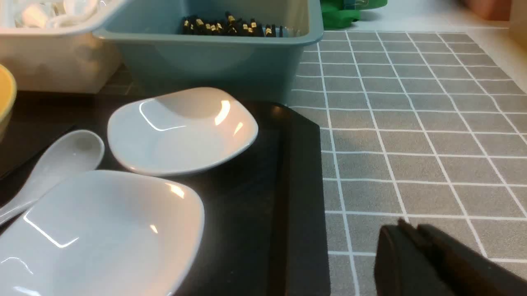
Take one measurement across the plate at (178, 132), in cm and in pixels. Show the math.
Actual size: about 12.3 cm
Edge pixels: (110, 149), (252, 116)
Size in pixels = sqrt((252 - 110)^2 + (149 - 116)^2) = 146 px
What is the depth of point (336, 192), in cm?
31.5
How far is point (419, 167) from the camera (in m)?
0.340
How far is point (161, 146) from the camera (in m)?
0.348
